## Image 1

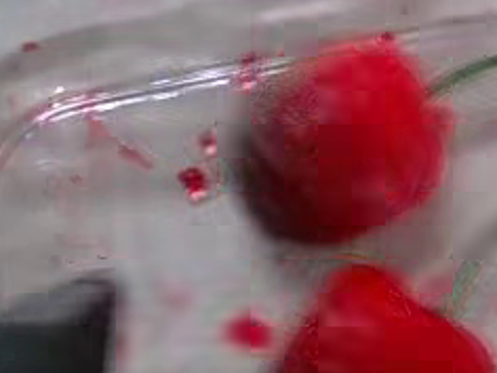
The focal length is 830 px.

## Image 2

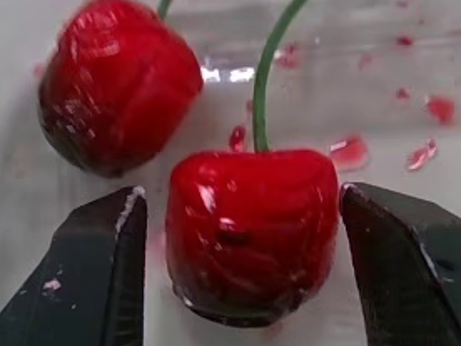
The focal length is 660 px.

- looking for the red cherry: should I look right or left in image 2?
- left
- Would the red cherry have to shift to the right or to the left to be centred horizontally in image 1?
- left
